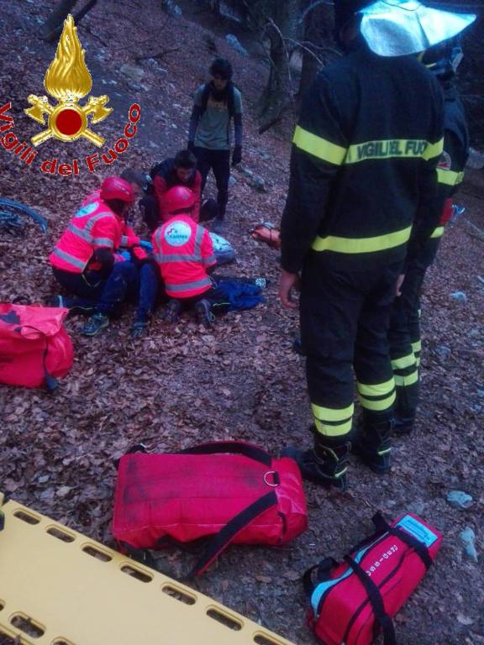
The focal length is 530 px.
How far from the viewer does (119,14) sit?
13.1 metres

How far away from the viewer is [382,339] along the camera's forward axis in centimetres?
296

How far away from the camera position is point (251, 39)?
63.8ft

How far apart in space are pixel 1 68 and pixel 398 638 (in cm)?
841

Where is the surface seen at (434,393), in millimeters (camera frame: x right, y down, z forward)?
(1578, 584, 4375)

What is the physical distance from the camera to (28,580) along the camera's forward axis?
7.24 feet

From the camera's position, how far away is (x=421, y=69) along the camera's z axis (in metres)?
2.41

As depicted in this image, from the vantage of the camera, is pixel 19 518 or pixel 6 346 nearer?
pixel 19 518

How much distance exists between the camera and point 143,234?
621 cm

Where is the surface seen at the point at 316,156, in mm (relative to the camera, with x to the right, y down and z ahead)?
(320, -714, 2291)

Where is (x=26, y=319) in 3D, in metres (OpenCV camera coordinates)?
(-1.48, -0.02, 3.65)

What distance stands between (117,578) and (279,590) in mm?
805

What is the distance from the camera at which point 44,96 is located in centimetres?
743

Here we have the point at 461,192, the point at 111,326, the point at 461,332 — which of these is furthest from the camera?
the point at 461,192

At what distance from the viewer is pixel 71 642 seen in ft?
6.60

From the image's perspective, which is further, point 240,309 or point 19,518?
point 240,309

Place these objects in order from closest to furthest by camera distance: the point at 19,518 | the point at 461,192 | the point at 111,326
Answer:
1. the point at 19,518
2. the point at 111,326
3. the point at 461,192

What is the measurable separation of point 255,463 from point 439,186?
6.31ft

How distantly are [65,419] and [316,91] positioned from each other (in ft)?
8.39

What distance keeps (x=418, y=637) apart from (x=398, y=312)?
179cm

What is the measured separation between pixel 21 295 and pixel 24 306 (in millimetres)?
915

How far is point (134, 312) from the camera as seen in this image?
4.88 m

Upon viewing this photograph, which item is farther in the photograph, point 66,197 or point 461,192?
point 461,192
